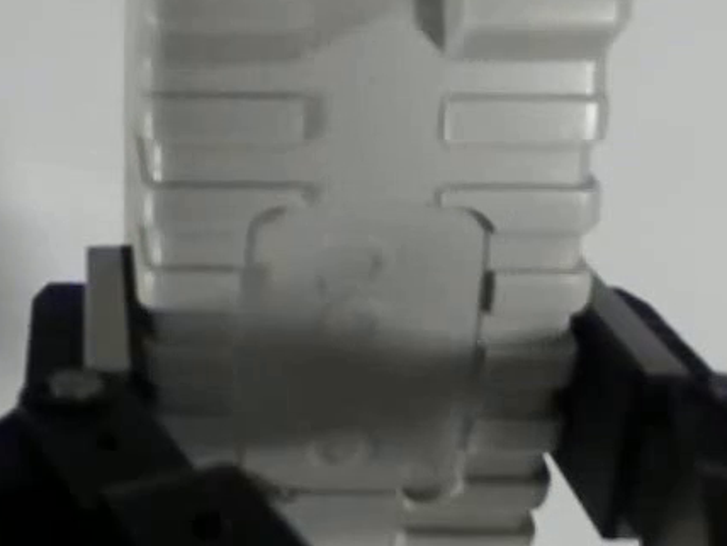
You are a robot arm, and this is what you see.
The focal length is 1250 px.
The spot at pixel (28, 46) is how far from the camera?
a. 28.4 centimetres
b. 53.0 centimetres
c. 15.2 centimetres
b
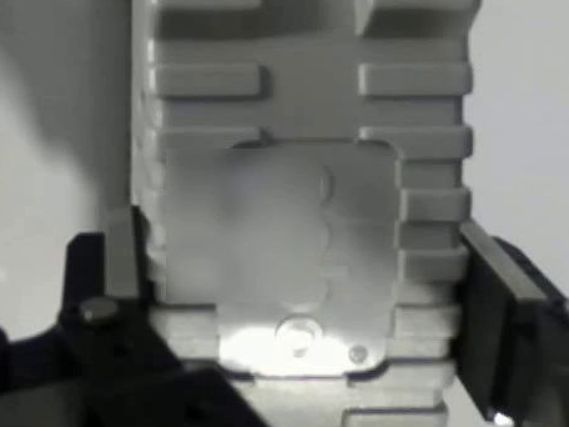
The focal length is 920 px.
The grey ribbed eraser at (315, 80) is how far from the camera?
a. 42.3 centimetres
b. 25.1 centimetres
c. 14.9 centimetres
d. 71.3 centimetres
c
